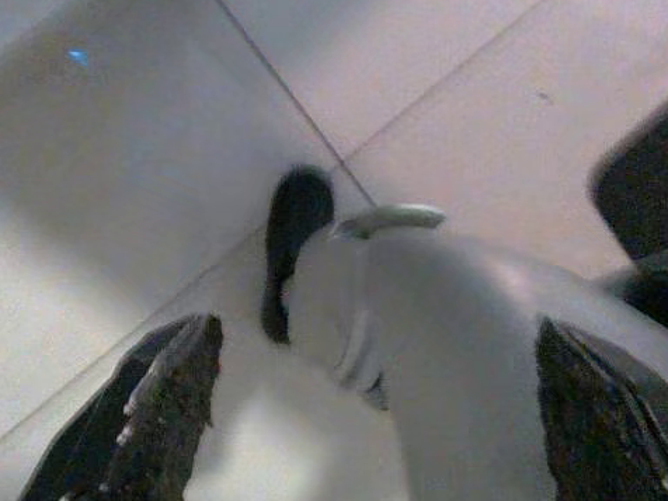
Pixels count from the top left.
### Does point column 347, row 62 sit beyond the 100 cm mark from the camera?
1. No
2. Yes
1. No

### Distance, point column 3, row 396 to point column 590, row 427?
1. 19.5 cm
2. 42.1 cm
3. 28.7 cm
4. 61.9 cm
4. 61.9 cm

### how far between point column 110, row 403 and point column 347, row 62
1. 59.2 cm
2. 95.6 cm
1. 59.2 cm

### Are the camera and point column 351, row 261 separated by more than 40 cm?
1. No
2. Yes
1. No

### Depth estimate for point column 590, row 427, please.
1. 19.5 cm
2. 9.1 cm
2. 9.1 cm

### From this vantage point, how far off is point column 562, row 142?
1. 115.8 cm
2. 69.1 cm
2. 69.1 cm

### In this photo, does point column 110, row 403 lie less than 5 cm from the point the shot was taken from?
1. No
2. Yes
1. No

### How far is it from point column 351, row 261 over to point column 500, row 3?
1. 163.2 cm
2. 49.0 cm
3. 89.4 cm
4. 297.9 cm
2. 49.0 cm

